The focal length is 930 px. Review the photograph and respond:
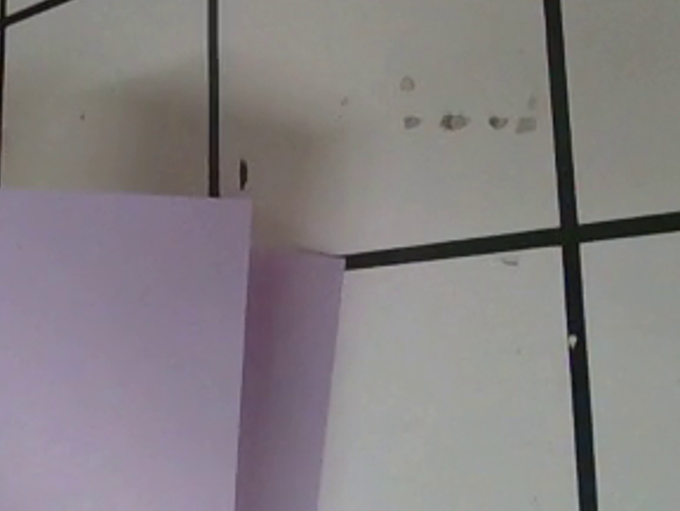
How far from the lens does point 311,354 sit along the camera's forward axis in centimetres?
23.0

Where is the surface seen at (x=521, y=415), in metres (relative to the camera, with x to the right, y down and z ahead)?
(0.038, 0.034, 0.200)

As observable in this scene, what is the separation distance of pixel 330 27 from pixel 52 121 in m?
0.111

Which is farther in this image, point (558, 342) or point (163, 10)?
point (163, 10)

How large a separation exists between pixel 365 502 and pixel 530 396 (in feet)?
0.160

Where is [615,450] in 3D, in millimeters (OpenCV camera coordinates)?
(55, 39, 188)

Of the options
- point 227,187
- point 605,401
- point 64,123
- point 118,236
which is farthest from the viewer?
point 64,123

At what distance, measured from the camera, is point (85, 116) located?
291 millimetres

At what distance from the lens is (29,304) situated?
0.214m

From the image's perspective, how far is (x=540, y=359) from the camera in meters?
0.199

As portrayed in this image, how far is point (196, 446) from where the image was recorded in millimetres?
201

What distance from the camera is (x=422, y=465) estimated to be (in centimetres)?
21.2

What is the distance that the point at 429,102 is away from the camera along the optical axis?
22.1 cm

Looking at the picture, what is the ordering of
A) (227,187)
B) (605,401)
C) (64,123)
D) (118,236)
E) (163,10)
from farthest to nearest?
(64,123) → (163,10) → (227,187) → (118,236) → (605,401)

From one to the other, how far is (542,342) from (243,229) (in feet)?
0.225

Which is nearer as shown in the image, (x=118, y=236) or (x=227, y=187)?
(x=118, y=236)

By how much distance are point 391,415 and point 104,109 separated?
137 mm

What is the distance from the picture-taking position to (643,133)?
0.627 feet

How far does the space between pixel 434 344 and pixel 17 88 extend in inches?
7.19

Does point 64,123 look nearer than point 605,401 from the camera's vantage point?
No

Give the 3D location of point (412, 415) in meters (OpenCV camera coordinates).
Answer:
(0.017, 0.037, 0.215)

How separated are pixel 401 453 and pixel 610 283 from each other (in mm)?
62

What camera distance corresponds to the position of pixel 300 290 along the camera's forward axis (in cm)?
23.3
